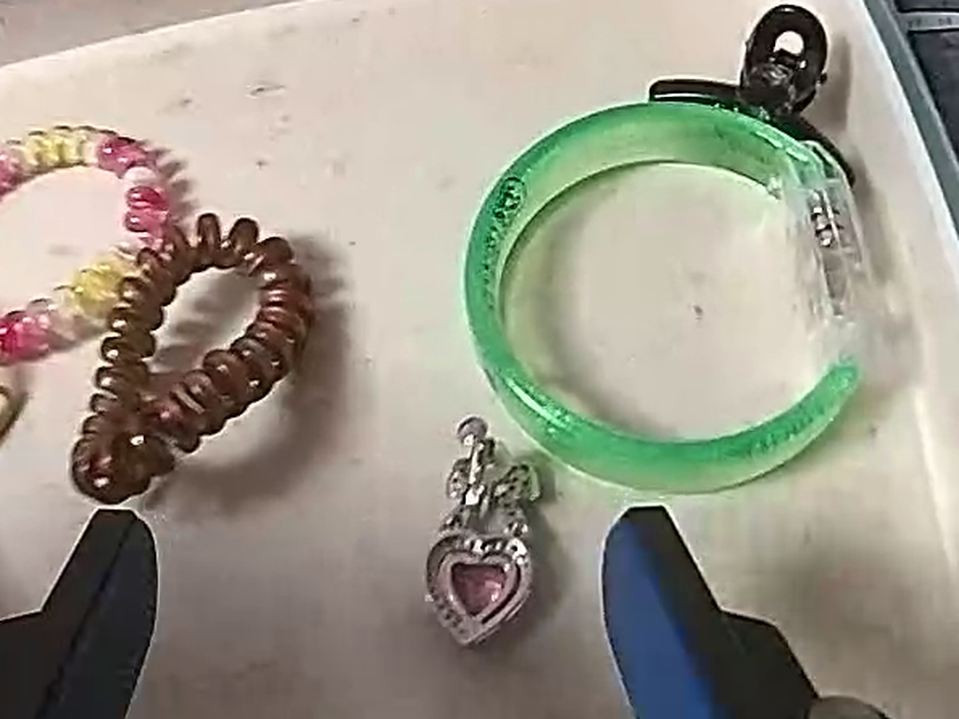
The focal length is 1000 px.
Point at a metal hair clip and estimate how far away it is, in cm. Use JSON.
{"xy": [477, 561], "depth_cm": 15.7}
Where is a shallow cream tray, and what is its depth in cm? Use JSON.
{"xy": [342, 58], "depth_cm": 22.9}
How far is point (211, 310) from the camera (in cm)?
19.8
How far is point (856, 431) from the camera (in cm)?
15.6
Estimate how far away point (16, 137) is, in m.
0.244
